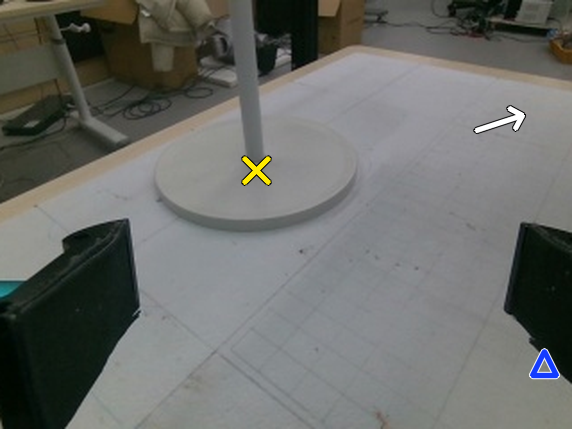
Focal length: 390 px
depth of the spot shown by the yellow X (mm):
395
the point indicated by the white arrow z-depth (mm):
498
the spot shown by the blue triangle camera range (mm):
234
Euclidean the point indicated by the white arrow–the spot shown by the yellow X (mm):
359
